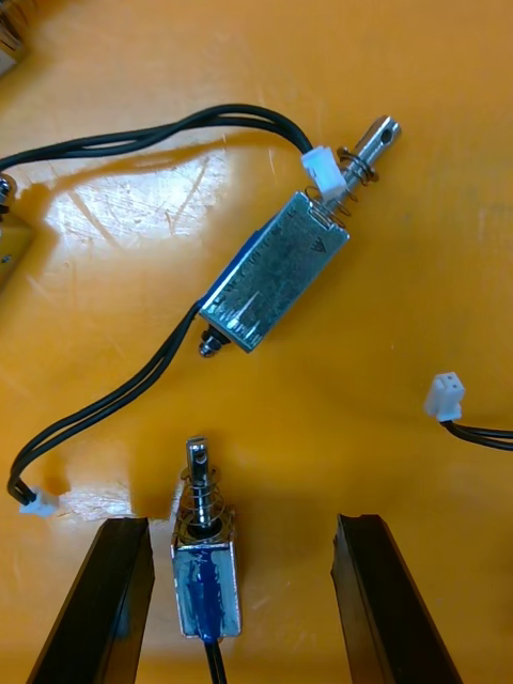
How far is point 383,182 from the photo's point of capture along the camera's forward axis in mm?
89

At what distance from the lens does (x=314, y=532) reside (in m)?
0.11

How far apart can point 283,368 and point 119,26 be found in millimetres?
80

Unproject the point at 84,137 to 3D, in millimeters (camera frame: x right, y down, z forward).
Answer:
(-34, -41, 88)

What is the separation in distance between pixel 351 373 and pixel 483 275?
3.7cm

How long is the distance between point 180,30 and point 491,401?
107mm

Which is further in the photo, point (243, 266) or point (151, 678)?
point (151, 678)

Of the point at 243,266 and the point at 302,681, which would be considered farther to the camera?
the point at 302,681

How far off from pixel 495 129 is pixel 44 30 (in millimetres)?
94

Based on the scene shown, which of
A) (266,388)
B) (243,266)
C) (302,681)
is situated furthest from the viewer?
(302,681)

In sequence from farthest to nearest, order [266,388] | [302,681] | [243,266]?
1. [302,681]
2. [266,388]
3. [243,266]

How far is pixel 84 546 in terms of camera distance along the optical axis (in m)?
0.11

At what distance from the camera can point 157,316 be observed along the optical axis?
9.7 centimetres

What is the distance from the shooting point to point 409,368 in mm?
99

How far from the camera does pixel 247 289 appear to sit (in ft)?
0.26

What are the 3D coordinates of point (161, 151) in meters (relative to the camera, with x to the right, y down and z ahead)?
(-0.018, -0.038, 0.089)

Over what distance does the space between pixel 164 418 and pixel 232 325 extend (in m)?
0.04

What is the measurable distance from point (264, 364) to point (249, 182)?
41 mm

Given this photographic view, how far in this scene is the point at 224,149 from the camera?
0.290 feet

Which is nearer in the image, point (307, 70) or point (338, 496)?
point (307, 70)

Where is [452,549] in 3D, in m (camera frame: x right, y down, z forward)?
(0.055, 0.058, 0.111)

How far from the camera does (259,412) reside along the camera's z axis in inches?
4.04

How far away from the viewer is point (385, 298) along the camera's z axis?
0.10 m
